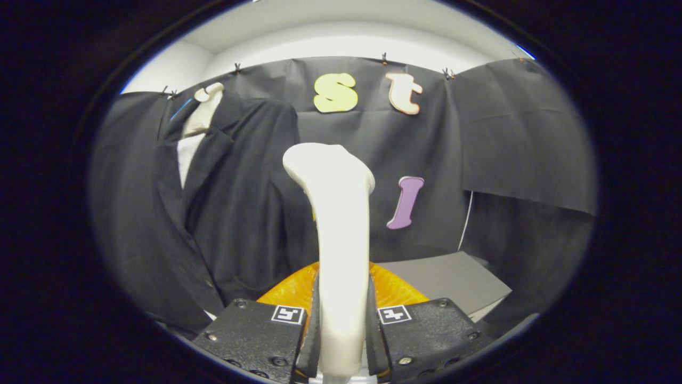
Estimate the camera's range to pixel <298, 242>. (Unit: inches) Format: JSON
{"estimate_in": 12.3}

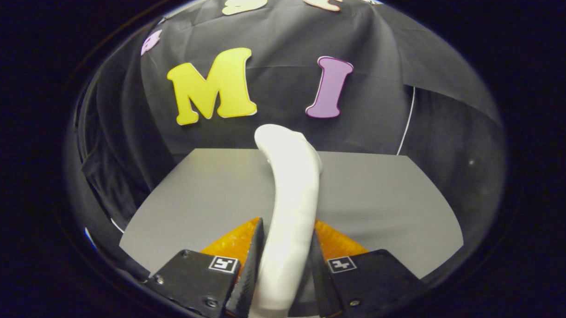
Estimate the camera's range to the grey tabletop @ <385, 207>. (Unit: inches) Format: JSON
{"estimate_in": 6.1}

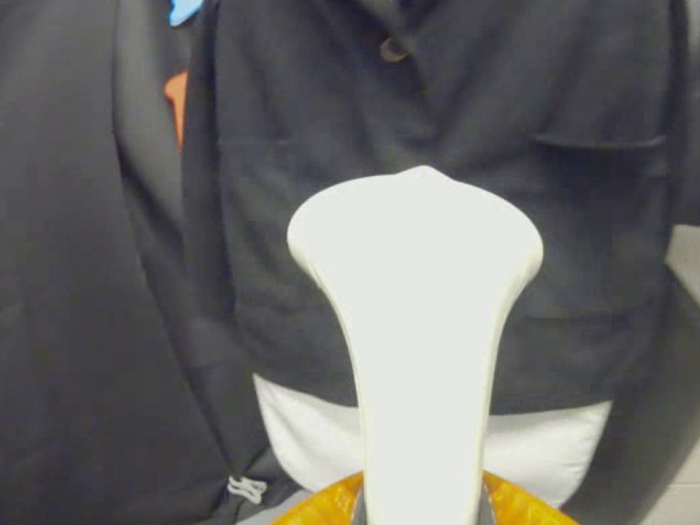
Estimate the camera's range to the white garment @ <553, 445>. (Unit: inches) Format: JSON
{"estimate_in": 12.8}

